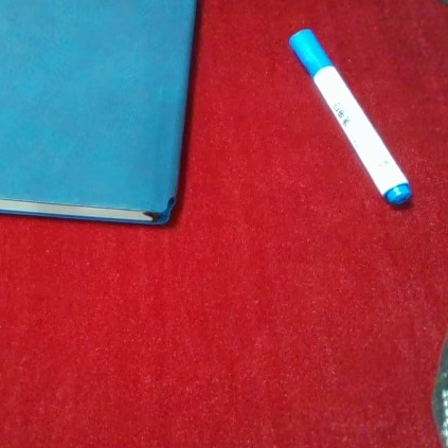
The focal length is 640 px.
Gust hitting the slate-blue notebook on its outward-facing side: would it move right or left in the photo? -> right
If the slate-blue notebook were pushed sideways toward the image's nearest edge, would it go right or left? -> left
